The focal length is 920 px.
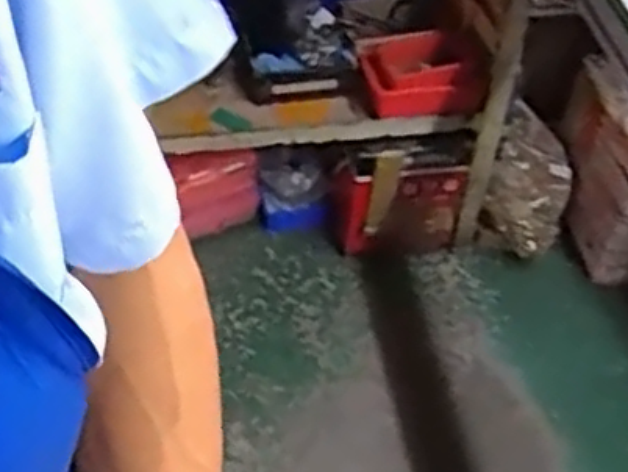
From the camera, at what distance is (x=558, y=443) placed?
162.7cm

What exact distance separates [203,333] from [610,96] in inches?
54.63

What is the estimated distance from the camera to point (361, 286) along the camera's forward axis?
5.858 feet

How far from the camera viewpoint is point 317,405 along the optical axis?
5.283 feet

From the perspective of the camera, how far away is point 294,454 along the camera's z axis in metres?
1.52

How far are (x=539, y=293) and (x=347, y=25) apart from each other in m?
0.63

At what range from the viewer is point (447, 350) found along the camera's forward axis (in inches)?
68.83

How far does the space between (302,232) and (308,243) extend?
0.03 m

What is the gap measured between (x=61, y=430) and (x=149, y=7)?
0.17m

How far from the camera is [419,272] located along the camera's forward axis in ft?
6.04

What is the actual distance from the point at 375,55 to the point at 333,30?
0.09 meters

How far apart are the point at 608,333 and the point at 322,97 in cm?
68.7

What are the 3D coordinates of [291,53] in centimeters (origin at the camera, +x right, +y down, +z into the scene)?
(-4.2, -31.9, 162.1)

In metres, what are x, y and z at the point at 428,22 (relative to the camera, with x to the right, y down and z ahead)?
(0.196, -0.371, 1.637)

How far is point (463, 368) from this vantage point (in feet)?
5.66

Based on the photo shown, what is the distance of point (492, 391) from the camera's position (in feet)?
5.55

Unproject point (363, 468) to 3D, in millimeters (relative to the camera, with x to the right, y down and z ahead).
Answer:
(78, 383, 1551)

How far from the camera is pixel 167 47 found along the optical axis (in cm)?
38.4
